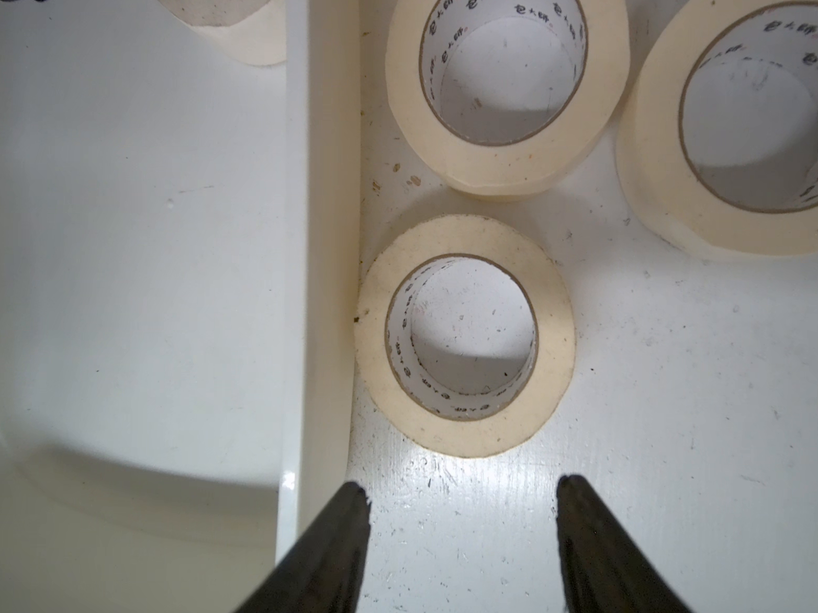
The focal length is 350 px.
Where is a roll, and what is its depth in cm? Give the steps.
Location: (555, 343)
Edge pixels: (464, 214), (464, 457)
Size in pixels = 457 - 214 = 243 px
Actual size ≈ 11.7 cm
Depth = focal length * actual size / size in pixels = 350 * 11.7 / 243 = 16.9 cm
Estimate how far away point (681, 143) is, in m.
0.158
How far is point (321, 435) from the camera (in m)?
0.159
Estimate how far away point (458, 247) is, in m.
0.179
